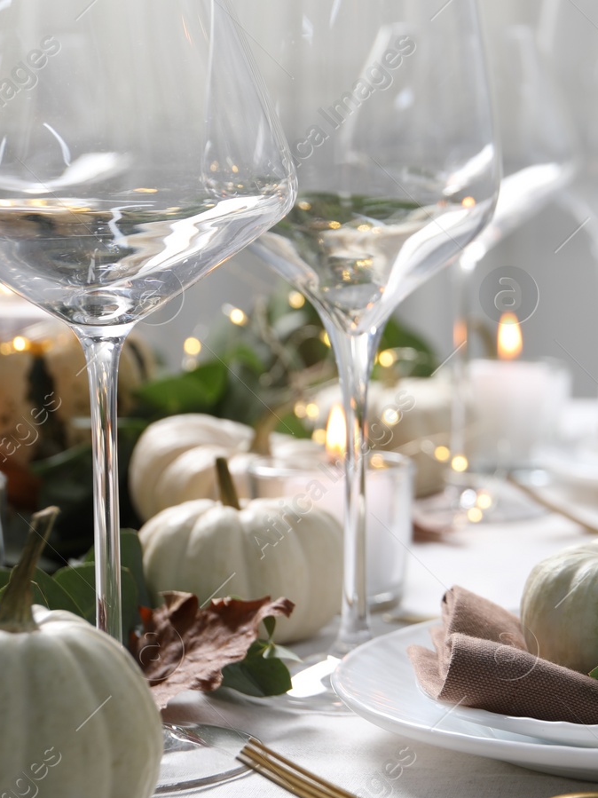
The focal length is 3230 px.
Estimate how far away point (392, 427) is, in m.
1.76
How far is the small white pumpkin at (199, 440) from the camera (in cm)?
157.1
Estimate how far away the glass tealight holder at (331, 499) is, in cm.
149.7
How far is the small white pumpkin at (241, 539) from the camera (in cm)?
143.3
